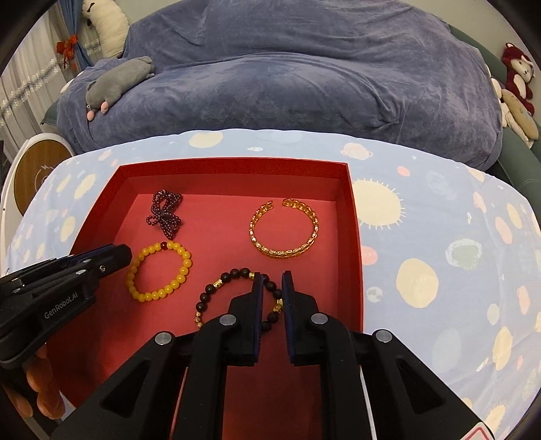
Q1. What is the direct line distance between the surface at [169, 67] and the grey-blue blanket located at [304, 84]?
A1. About 89.7 centimeters apart.

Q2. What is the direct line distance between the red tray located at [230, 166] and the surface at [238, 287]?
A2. About 10.2 centimeters apart.

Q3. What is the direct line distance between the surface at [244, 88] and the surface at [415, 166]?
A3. About 57.6 centimeters apart.

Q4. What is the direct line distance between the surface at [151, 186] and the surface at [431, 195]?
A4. About 32.9 centimeters apart.

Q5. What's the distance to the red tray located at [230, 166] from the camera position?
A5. Looks like 17.5 centimeters.

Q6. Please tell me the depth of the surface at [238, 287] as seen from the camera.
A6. 15.7 centimeters, roughly.

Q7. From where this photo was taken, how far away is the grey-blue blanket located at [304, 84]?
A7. Looks like 53.9 centimeters.

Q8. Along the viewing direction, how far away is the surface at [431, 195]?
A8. The depth is 19.6 centimeters.

